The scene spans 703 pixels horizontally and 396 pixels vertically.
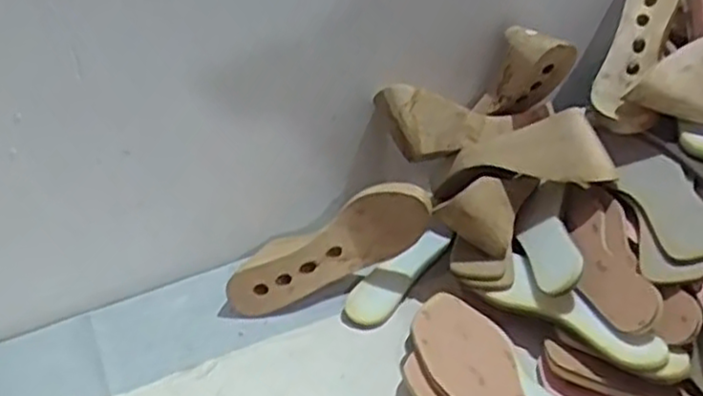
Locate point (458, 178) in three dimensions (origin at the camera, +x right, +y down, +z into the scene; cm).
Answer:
(12.4, -2.3, 85.3)

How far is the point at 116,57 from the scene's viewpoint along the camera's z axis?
66.3 cm

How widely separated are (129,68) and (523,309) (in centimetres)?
45.1

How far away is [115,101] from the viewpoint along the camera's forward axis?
2.264ft

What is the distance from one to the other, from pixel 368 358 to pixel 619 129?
35.7 centimetres

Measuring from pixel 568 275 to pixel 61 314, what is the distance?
52.7 centimetres

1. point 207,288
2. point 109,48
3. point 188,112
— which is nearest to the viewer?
point 109,48

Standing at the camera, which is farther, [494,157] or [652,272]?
[494,157]

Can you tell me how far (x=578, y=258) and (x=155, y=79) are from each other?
0.447 meters

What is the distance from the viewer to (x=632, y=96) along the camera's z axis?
0.731m

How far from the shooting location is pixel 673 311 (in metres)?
0.673

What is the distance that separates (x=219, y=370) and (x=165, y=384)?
0.053m

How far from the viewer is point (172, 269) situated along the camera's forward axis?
0.840 meters

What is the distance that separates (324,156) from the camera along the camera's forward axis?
0.870m

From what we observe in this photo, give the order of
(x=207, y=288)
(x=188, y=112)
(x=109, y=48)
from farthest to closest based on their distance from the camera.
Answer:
(x=207, y=288) > (x=188, y=112) > (x=109, y=48)

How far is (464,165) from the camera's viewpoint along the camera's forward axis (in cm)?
82.7

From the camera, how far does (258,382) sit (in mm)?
712

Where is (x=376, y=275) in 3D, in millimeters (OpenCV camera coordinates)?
(28, 86, 821)

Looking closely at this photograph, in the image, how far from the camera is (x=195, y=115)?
29.90 inches

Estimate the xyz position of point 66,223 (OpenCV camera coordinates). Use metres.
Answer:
(-0.285, 0.025, 0.736)

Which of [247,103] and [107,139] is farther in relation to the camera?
[247,103]

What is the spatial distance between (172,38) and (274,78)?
12.5 cm
